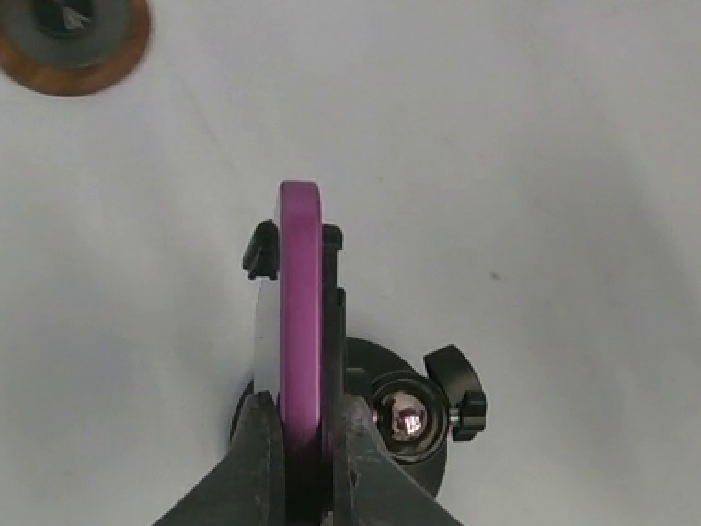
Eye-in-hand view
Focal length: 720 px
Please report the distance between the lens and point x=210, y=203. Tell me briefly.
Point x=210, y=203 sits about 39.6 centimetres away.
Please report the distance between the lens and point x=582, y=240. Tell me briefly.
Point x=582, y=240 sits about 44.6 centimetres away.
Please report the distance between the lens and point x=160, y=252. Tell me briefly.
Point x=160, y=252 sits about 38.3 centimetres away.
Please report the distance between the lens and point x=639, y=61. Tell me briefly.
Point x=639, y=61 sits about 49.0 centimetres away.
Please report the distance between the lens and point x=422, y=293. Tell me briefly.
Point x=422, y=293 sits about 41.2 centimetres away.
